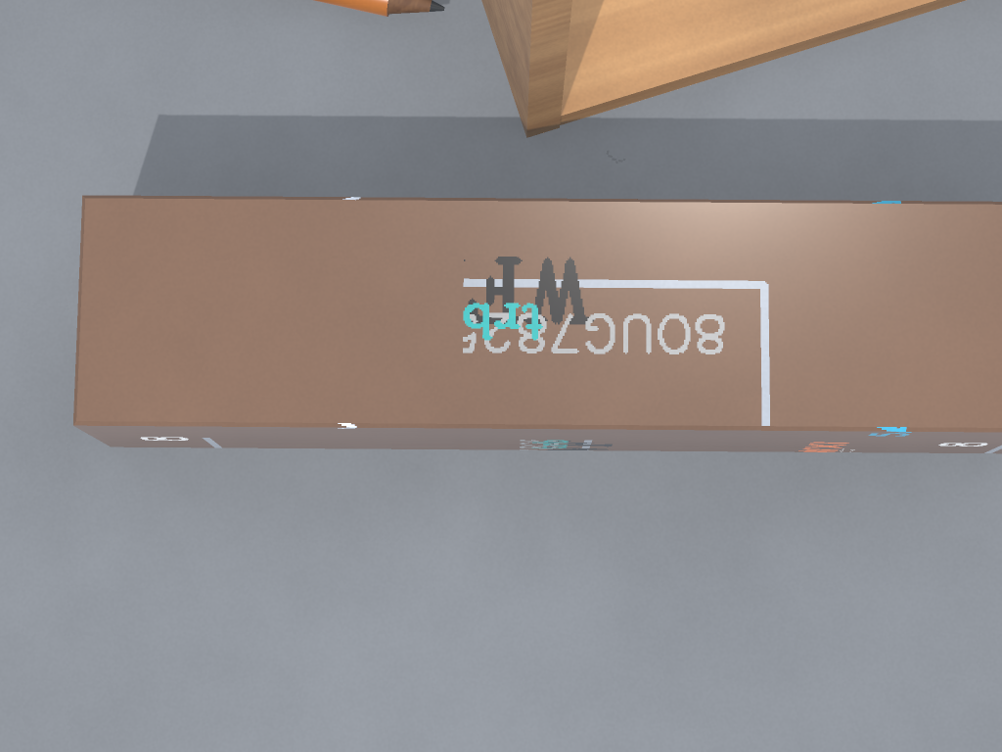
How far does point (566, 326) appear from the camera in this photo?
0.392m

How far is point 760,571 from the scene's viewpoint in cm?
42.4

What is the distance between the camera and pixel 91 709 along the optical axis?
420mm

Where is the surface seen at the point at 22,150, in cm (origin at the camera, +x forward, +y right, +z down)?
(43.8, -10.7, -5.0)

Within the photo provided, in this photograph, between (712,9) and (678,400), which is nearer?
(678,400)

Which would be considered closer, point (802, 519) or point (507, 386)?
point (507, 386)

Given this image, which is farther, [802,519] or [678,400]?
[802,519]

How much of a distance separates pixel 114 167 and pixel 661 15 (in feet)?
0.414

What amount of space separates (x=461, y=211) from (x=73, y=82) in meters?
0.104

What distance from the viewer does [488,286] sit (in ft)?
1.290

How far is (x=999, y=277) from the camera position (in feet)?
1.290

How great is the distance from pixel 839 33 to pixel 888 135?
0.083 ft

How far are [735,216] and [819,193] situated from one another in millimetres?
48

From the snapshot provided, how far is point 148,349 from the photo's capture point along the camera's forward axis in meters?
0.391

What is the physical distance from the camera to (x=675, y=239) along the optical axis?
0.394 m

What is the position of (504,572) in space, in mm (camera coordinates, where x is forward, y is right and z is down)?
(424, 1, 42)

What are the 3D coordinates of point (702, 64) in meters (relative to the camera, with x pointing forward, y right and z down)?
(0.433, 0.044, -0.069)

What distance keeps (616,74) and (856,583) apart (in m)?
0.123

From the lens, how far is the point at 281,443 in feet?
1.369

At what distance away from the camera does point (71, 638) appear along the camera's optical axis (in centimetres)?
42.2
